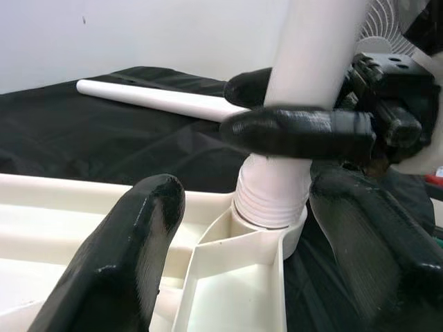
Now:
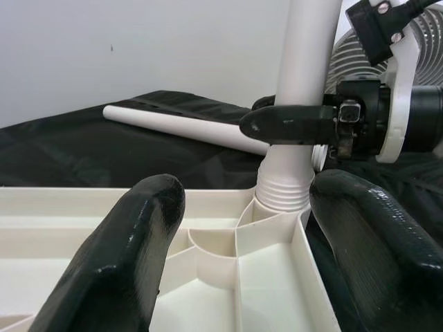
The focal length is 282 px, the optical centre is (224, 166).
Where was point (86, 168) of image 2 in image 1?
[59, 142]
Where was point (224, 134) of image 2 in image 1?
[201, 107]
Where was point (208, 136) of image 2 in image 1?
[185, 109]
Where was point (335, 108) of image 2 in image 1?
moved
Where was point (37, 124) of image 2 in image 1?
[5, 100]
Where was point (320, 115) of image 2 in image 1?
moved
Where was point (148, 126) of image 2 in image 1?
[124, 100]
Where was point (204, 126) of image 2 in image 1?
[182, 100]
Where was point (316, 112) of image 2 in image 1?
moved
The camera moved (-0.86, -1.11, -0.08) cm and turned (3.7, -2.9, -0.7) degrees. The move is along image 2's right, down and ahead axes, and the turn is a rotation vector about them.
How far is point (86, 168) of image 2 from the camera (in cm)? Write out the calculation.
Match in image 1: (59, 142)
Lens distortion: small
Corrected for the turn = (59, 142) rotated by (-3.7, 2.9, 0.7) degrees = (78, 159)
Parallax in y = 159 - 168 = -9 px, too small to triangulate
Depth ≈ 33.7 cm
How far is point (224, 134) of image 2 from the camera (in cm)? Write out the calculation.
Match in image 1: (201, 107)
Lens distortion: small
Corrected for the turn = (201, 107) rotated by (-3.7, 2.9, 0.7) degrees = (216, 126)
Parallax in x = 216 - 224 = -8 px, too small to triangulate
Depth ≈ 35.6 cm
